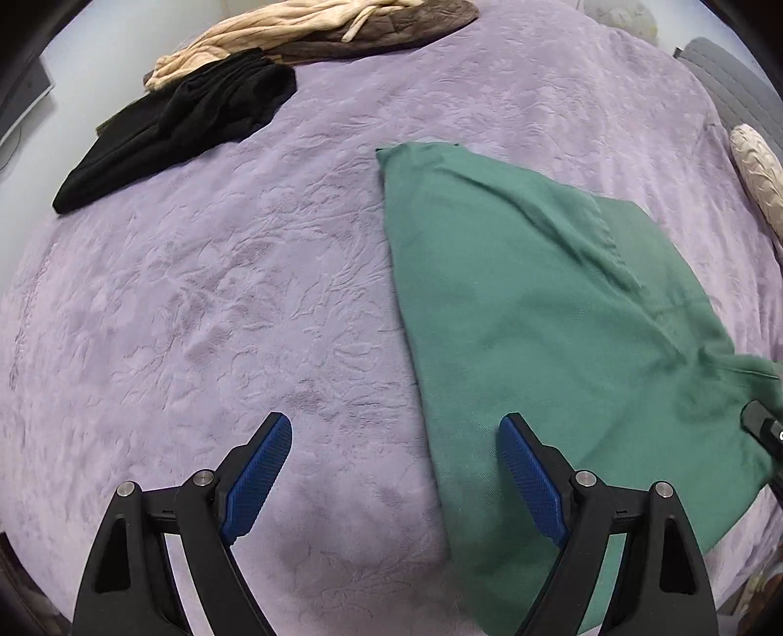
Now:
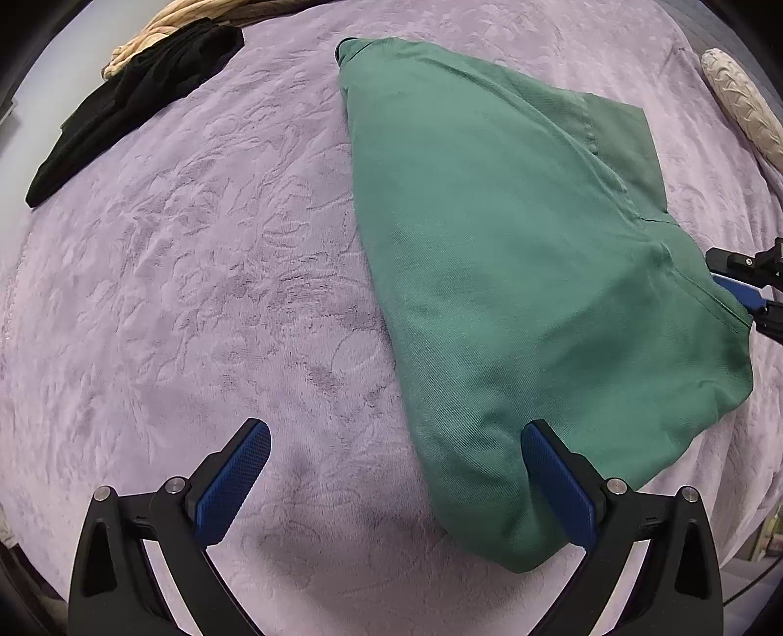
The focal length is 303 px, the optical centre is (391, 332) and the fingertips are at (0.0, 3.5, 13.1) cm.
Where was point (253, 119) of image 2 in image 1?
[315, 200]
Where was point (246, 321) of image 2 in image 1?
[318, 439]
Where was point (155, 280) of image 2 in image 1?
[210, 370]
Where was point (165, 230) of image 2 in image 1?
[221, 316]
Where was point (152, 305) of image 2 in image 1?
[208, 396]
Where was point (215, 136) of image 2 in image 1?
[274, 212]
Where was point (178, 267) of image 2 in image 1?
[238, 364]
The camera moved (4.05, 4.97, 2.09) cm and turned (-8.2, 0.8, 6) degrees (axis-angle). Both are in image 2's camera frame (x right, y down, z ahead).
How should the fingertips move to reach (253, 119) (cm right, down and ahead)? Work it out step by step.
Same point in image 1: (315, 200)
Lens distortion: too large to triangulate
Depth ≈ 19.7 cm
Right of the camera ≈ -12.2 cm
Down from the camera ≈ -18.8 cm
Offset = (right, down, depth) - fingertips = (-12.2, -18.8, 19.7) - (0.0, 3.5, 13.1) = (-12.2, -22.3, 6.6) cm
Between the fingers? no
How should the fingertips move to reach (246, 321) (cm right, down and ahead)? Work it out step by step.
Same point in image 1: (318, 439)
Lens distortion: too large to triangulate
Depth ≈ 15.6 cm
Right of the camera ≈ -8.1 cm
Down from the camera ≈ -0.6 cm
Offset = (right, down, depth) - fingertips = (-8.1, -0.6, 15.6) - (0.0, 3.5, 13.1) = (-8.1, -4.1, 2.5) cm
Between the fingers? no
